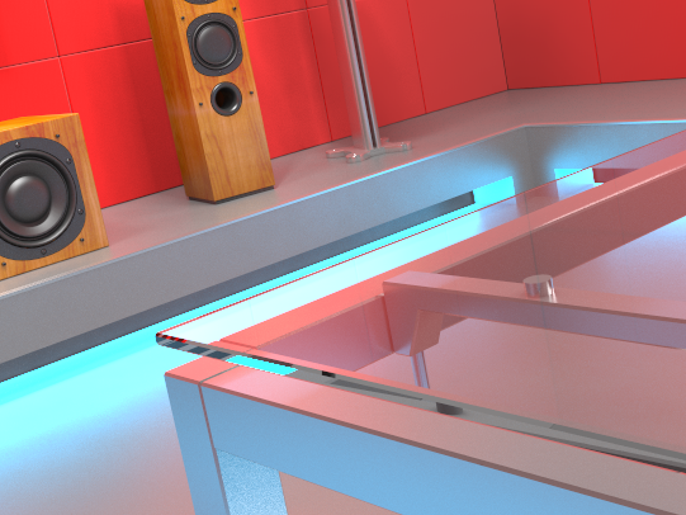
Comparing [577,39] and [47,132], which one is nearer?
[47,132]

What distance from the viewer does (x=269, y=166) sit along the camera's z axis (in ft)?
11.1

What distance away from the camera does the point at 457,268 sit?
1.36ft

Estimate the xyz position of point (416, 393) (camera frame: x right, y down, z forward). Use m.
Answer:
(0.02, 0.04, 0.30)

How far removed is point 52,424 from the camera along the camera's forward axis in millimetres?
2470

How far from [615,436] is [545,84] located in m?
4.53

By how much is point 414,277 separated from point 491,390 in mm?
126

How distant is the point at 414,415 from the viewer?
0.33 m

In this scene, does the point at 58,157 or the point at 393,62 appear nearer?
the point at 58,157

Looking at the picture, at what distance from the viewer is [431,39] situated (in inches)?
178

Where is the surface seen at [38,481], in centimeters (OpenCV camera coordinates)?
(-57, 42, 217)

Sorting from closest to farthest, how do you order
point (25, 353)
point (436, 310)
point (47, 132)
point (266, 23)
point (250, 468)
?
point (436, 310), point (250, 468), point (25, 353), point (47, 132), point (266, 23)

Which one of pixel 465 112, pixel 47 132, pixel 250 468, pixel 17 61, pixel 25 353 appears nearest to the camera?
pixel 250 468

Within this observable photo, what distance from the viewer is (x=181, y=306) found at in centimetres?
317

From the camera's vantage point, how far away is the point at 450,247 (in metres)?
0.45

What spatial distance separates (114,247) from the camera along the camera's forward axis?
2.96m

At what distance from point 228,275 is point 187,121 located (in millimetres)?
568

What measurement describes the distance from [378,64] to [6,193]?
1900 mm

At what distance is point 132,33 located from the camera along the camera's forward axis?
144 inches

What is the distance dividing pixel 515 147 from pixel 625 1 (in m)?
0.95

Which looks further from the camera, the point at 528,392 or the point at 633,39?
the point at 633,39

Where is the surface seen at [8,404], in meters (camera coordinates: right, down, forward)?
(-0.78, 0.34, 2.67)

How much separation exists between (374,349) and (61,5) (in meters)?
3.39
